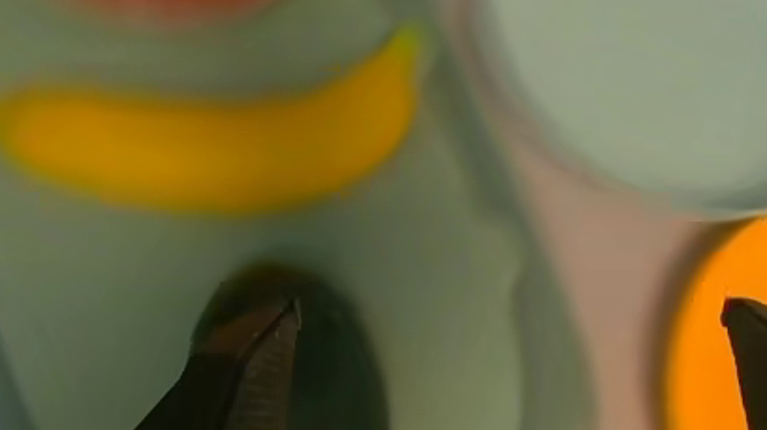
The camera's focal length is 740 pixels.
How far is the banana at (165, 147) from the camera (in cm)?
26.7
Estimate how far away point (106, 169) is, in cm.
26.2
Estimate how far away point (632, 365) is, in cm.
29.3
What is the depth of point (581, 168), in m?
0.306
